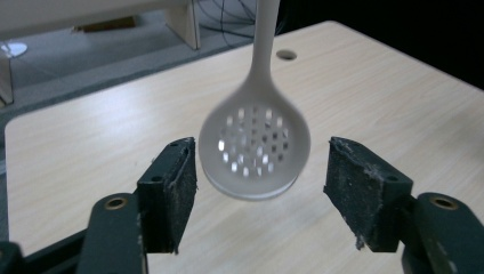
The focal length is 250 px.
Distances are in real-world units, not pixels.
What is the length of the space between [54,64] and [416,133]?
6.852 feet

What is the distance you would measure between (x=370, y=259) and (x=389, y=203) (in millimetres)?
265

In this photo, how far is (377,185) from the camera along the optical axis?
70 millimetres

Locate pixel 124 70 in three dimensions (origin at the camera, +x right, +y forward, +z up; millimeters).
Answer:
(-788, 1659, 451)

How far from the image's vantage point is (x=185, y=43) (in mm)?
1915

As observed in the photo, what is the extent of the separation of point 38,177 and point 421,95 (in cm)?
67.6

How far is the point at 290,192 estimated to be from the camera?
0.34 m

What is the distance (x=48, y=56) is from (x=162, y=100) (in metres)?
1.85

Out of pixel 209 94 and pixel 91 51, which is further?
pixel 91 51

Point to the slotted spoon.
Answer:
(254,147)

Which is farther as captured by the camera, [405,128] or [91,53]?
[91,53]

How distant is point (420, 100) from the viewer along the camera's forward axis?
0.48 meters

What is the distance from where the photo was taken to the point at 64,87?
4.987ft

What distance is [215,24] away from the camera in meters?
2.15

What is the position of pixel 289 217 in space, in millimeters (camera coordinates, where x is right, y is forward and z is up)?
(60, 313, -101)

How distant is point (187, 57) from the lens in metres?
1.78

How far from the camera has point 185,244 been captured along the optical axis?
28.8 centimetres

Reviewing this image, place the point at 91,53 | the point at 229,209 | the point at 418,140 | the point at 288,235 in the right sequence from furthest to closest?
the point at 91,53 → the point at 418,140 → the point at 229,209 → the point at 288,235
